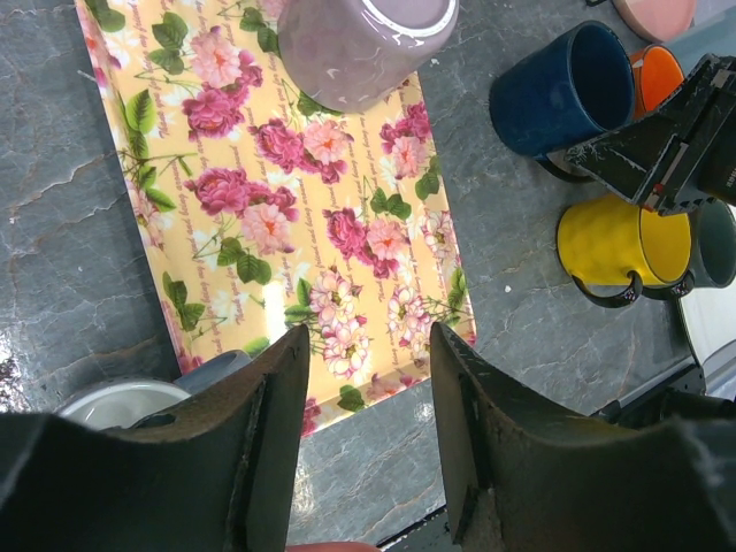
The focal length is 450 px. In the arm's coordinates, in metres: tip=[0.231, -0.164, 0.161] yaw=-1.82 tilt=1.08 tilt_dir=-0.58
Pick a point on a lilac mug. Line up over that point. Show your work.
Lilac mug: at (357, 40)
Where the gripper would land: (248, 331)
Gap right in the picture ≈ 0.034 m
Gap up in the picture ≈ 0.158 m
Picture right, in the arm's axes = (cos(yaw), sin(yaw)) = (cos(-1.82), sin(-1.82)) = (-0.247, -0.969)
Picture up, in the arm's axes = (-sin(yaw), cos(yaw)) = (0.969, -0.247)
Move = gap right × picture right + gap up × picture up = 0.034 × (-0.247, -0.969) + 0.158 × (0.969, -0.247) = (0.145, -0.072) m
Goal = tip + move = (0.231, -0.164) + (0.145, -0.072) = (0.376, -0.236) m
Distance to move = √(0.145² + (-0.072)²) = 0.162 m
Lined up to begin with (within 0.02 m)? 0.162 ≥ 0.02, so no
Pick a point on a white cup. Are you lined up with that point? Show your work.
White cup: at (115, 405)
Where the gripper would land: (248, 331)
Gap right in the picture ≈ -0.070 m
Gap up in the picture ≈ -0.027 m
Picture right, in the arm's axes = (cos(yaw), sin(yaw)) = (cos(-1.82), sin(-1.82)) = (-0.247, -0.969)
Picture up, in the arm's axes = (-sin(yaw), cos(yaw)) = (0.969, -0.247)
Move = gap right × picture right + gap up × picture up = -0.070 × (-0.247, -0.969) + (-0.027) × (0.969, -0.247) = (-0.009, 0.074) m
Goal = tip + move = (0.231, -0.164) + (-0.009, 0.074) = (0.222, -0.090) m
Distance to move = √((-0.009)² + 0.074²) = 0.075 m
Lined up (within 0.02 m)? 0.075 ≥ 0.02, so no
